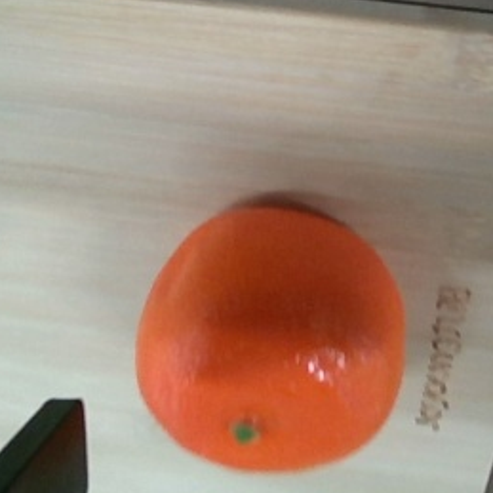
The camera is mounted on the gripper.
Input: Before the grasp: does the orange at (271,334) fit within a 20 cm grip aperture? Reply YES or NO.
Output: YES
Input: Looking at this photo, what's the depth of the orange at (271,334)?
Output: around 18.0 cm
